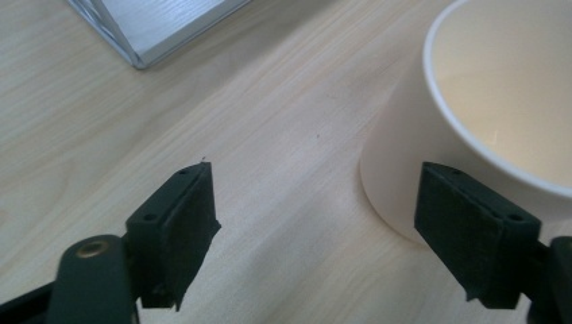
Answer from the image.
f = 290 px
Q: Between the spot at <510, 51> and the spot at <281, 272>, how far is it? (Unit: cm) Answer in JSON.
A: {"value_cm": 15.2}
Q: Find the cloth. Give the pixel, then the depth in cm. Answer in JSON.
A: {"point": null, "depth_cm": null}
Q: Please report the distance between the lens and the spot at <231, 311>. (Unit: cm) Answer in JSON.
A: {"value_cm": 14.9}
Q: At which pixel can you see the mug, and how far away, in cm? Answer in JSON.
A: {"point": [484, 100], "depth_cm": 15.4}
